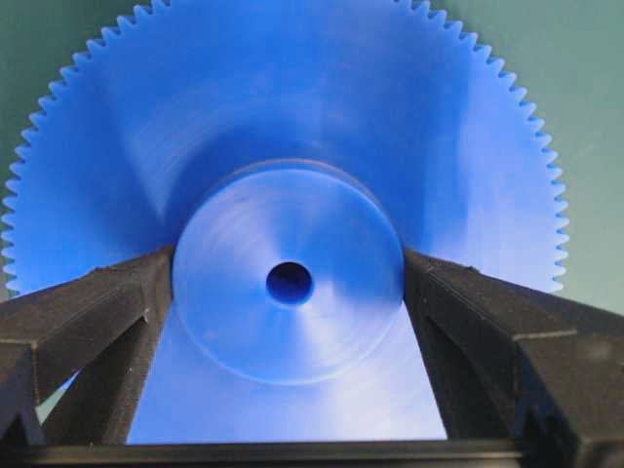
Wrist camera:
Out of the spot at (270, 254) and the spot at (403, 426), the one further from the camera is the spot at (403, 426).
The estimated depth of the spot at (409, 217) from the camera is 17 centimeters.
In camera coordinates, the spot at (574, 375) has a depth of 9 centimeters.
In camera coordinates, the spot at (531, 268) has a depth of 18 centimeters.
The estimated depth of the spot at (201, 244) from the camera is 16 centimeters.
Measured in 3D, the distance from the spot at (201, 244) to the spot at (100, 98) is 5 centimeters.
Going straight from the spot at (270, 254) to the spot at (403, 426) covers 7 centimeters.
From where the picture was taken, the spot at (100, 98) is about 16 centimeters away.
